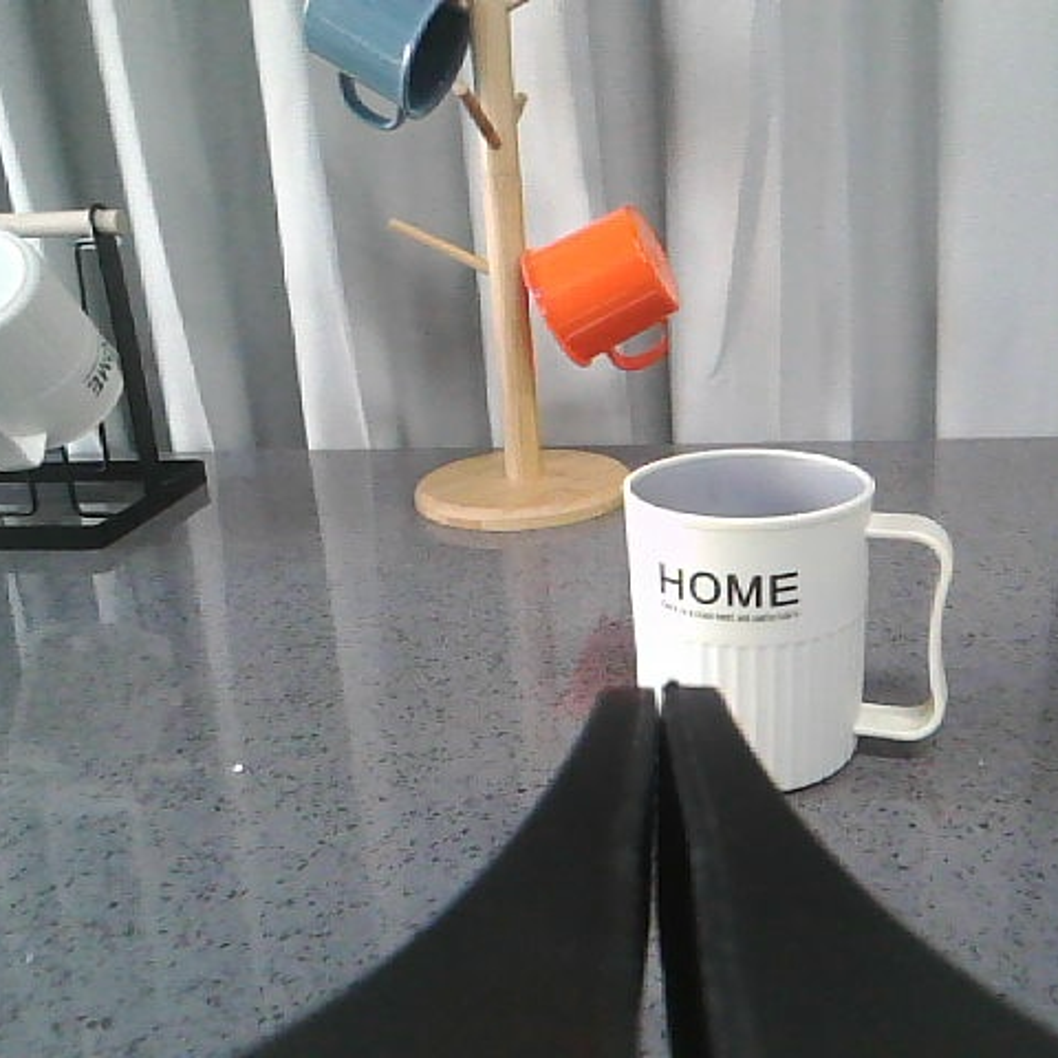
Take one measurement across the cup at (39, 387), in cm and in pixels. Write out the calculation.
True span ~ 11.3 cm
Opposite edges: (39, 256), (39, 461)
Span in pixels = 461 - 256 = 205 px
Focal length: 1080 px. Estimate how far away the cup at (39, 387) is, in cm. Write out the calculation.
Distance from the camera = focal length * true span / span in pixels = 1080 * 11.3 / 205 = 59.5 cm
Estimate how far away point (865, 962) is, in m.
0.066
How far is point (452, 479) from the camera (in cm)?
67.4
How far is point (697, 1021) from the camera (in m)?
0.067
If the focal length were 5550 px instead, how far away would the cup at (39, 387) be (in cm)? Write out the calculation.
Distance from the camera = focal length * true span / span in pixels = 5550 * 11.3 / 205 = 305.9 cm
